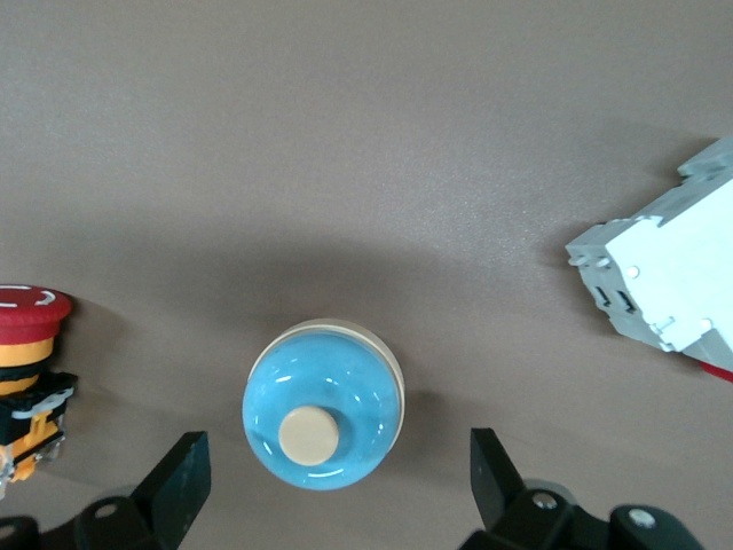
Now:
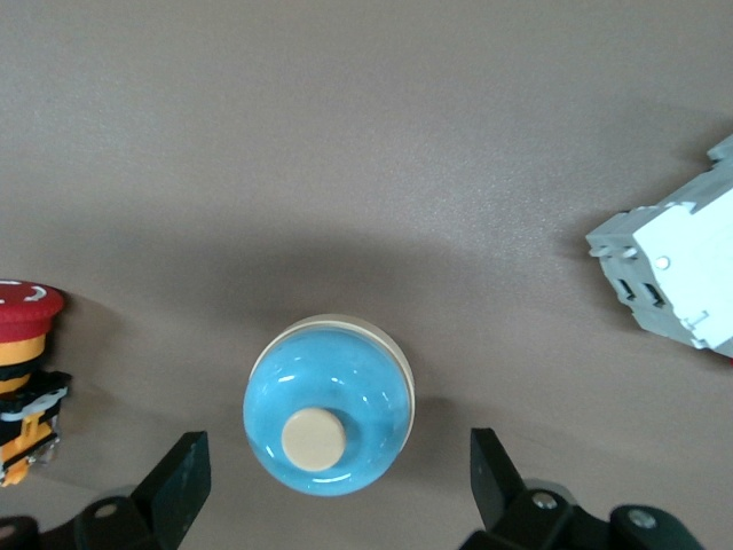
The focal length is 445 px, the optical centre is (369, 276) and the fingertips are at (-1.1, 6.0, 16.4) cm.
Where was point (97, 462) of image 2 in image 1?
[102, 459]
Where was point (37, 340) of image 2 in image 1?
[46, 343]
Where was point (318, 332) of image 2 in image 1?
[314, 336]
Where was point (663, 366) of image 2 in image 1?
[638, 368]
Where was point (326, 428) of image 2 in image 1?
[320, 425]
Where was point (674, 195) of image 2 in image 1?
[646, 208]
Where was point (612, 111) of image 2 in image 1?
[589, 130]
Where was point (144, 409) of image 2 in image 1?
[148, 409]
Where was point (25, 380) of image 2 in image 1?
[34, 381]
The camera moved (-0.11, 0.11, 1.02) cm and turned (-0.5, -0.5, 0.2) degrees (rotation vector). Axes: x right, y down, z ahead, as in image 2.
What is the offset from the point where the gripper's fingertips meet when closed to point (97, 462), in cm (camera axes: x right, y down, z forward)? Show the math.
In image 1: (102, 459)
Lens distortion: small
Without the rotation = (102, 459) rotated by (0.5, 0.5, -0.2) degrees = (109, 454)
Disparity in x = 109 - 97 = 12 px
Pixels from centre = 109 - 369 = -260 px
Depth = (focal length · move right - pixels from centre · move ahead) / disparity = (445 · (-0.11) - (-260) · 1.02) / 12 = (-48.95 - (-265.2)) / 12 = 216.25 / 12 = 18.0 cm
Right of the camera = (x - centre x) · depth / focal length = (97 - 369) · 18.0 / 445 = -11.0 cm
Down from the camera = (y - centre y) · depth / focal length = (462 - 276) · 18.0 / 445 = 7.5 cm
Offset = (right, down, depth) - fingertips = (-11.0, 7.5, 18.0) - (-1.1, 6.0, 16.4) = (-9.9, 1.5, 1.6) cm
Between the fingers? no
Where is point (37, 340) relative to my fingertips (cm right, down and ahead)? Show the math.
In image 1: (46, 343)
Lens distortion: small
Without the rotation = (46, 343) rotated by (0.5, 0.5, -0.2) degrees = (53, 340)
Disparity in x = 53 - 37 = 16 px
Pixels from centre = 53 - 369 = -316 px
Depth = (focal length · move right - pixels from centre · move ahead) / disparity = (445 · (-0.11) - (-316) · 1.02) / 16 = (-48.95 - (-322.32)) / 16 = 273.37 / 16 = 17.1 cm
Right of the camera = (x - centre x) · depth / focal length = (37 - 369) · 17.1 / 445 = -12.8 cm
Down from the camera = (y - centre y) · depth / focal length = (340 - 276) · 17.1 / 445 = 2.5 cm
Offset = (right, down, depth) - fingertips = (-12.8, 2.5, 17.1) - (-1.1, 6.0, 16.4) = (-11.7, -3.5, 0.7) cm
Between the fingers? no
